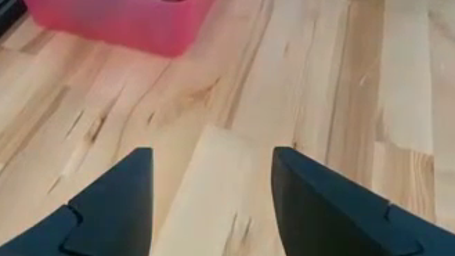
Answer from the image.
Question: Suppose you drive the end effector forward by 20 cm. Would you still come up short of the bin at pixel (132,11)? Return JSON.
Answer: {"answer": true}

